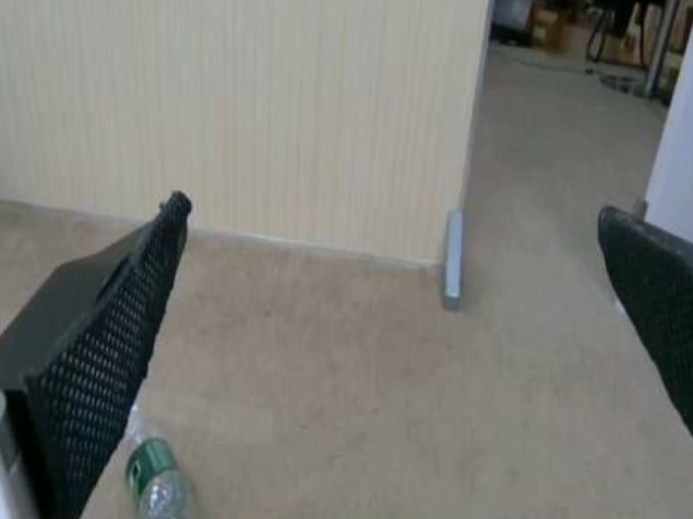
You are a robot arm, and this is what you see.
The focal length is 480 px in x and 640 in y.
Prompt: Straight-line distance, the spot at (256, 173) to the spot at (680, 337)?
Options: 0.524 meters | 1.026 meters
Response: 1.026 meters

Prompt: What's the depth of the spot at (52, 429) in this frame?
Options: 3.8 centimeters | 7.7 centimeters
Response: 7.7 centimeters

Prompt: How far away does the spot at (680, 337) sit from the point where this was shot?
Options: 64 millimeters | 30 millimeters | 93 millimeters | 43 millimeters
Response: 93 millimeters

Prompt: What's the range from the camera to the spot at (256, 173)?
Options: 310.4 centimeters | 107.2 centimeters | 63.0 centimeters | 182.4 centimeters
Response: 107.2 centimeters

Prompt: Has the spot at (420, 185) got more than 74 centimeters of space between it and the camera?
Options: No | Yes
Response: Yes

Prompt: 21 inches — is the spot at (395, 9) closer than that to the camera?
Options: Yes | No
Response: No

